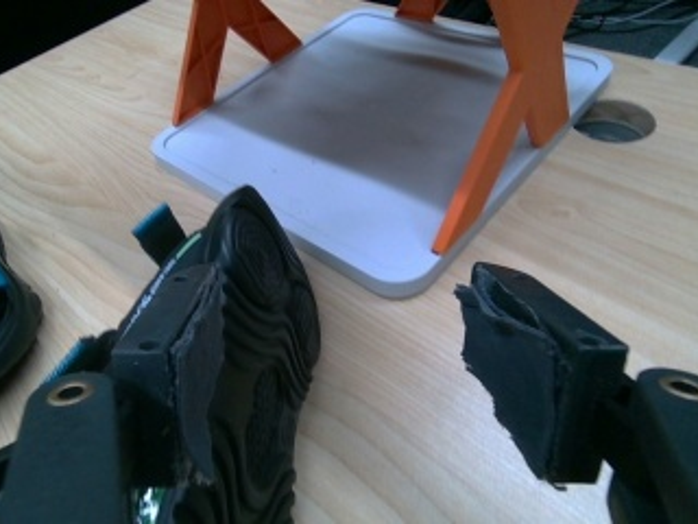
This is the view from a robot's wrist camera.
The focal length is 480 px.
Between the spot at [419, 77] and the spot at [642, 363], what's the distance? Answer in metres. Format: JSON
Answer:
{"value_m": 0.250}
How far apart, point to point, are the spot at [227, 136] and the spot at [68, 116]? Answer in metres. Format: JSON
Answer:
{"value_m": 0.183}
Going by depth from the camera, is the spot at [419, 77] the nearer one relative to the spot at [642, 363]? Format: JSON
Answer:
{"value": false}
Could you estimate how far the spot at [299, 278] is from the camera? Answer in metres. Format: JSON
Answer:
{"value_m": 0.222}
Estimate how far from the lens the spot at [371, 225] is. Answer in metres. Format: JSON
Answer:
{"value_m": 0.269}
